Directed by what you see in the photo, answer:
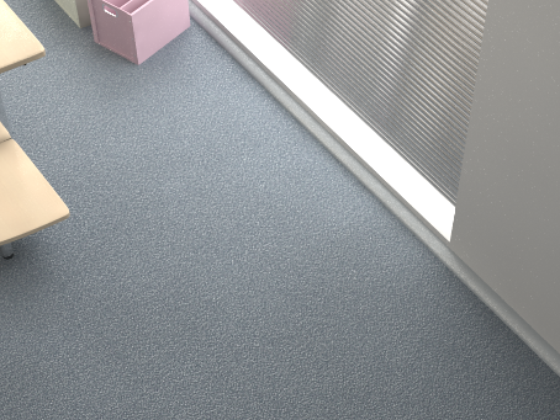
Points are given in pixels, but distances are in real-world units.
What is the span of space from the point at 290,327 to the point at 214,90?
0.92m

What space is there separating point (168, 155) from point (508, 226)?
107cm

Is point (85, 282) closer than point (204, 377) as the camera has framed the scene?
No

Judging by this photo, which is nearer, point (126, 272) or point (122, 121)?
point (126, 272)

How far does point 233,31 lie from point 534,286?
54.2 inches

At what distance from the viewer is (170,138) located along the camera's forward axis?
3.25 meters

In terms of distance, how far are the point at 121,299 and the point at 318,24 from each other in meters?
0.96

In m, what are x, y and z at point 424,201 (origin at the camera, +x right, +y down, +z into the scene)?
(0.40, -0.02, 3.00)

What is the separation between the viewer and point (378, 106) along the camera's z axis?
3052 millimetres

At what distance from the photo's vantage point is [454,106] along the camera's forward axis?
107 inches

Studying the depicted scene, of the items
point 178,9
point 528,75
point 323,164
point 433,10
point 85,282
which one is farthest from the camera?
point 178,9

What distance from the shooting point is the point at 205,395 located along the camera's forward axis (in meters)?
2.66

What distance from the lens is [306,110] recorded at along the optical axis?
3.29m

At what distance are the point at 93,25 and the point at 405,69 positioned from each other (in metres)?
1.13

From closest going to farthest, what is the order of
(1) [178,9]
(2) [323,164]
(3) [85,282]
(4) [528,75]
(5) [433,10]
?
1. (4) [528,75]
2. (5) [433,10]
3. (3) [85,282]
4. (2) [323,164]
5. (1) [178,9]

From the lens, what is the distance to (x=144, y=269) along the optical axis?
2.93 metres

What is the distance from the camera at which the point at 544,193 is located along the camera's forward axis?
8.01 feet

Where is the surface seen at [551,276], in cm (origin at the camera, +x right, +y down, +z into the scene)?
(65, 16, 256)

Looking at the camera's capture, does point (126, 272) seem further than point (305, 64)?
No

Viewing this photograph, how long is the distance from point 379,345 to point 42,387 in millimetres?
823

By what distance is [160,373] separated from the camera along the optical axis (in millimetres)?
2705

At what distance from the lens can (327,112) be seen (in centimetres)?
325

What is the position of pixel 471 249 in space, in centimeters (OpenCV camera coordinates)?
(50, 10, 282)
